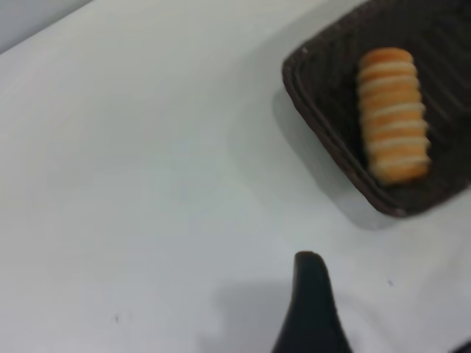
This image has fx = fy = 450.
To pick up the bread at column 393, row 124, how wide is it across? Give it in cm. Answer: I'd put it at 6.3 centimeters.
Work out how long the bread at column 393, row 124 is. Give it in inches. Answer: It's about 5.6 inches long.
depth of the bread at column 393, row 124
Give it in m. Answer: 0.460 meters or so.
